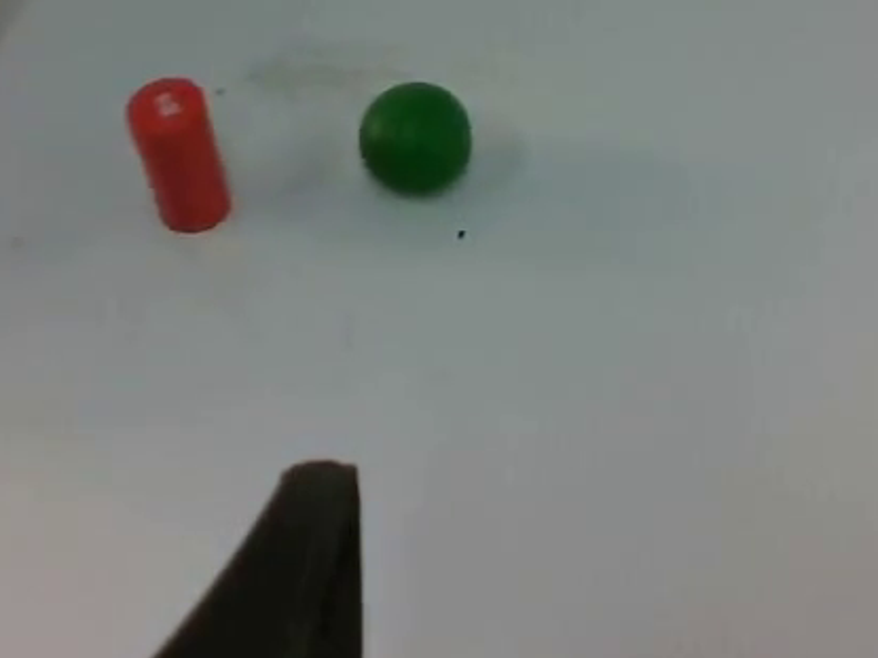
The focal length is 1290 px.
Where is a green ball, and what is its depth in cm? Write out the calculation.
Location: (413, 125)
Endpoints: (360, 138), (470, 138)
Span in the image = 470 - 360 = 110 px
Actual span ≈ 4.2 cm
Distance = focal length · actual span / span in the image = 1290 · 4.2 / 110 = 49.3 cm
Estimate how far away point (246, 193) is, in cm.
51.5
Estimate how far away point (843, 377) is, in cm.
44.7
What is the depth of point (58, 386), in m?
0.460
